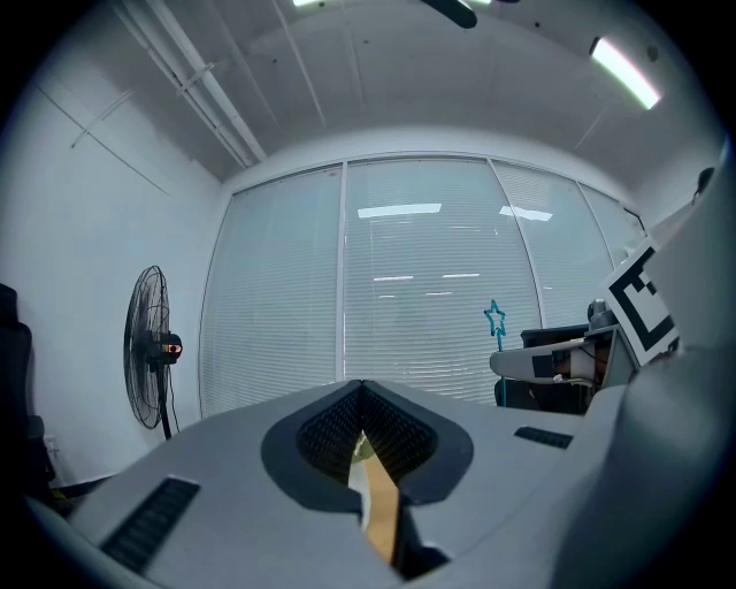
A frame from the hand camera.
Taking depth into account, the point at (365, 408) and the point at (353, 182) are 1300mm apart.
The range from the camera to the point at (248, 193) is 1229mm.
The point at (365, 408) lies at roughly 102mm from the camera.
